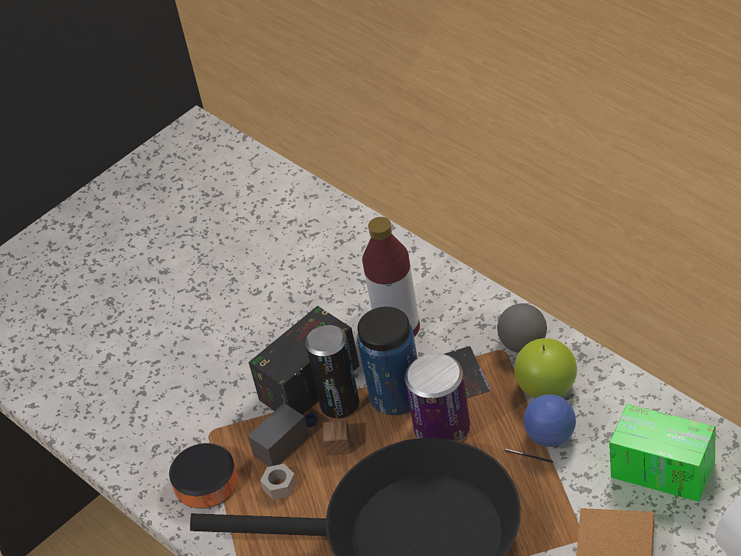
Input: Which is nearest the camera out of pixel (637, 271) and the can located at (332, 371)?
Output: The can located at (332, 371) is closer to the camera.
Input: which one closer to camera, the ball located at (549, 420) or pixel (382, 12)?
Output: I'd say the ball located at (549, 420).
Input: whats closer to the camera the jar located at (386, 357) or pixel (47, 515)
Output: The jar located at (386, 357), I think.
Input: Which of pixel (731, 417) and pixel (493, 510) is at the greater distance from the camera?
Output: It's pixel (731, 417).
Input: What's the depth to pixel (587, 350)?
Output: About 2.31 m.
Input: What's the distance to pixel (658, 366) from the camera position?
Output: 3.09 m or so.
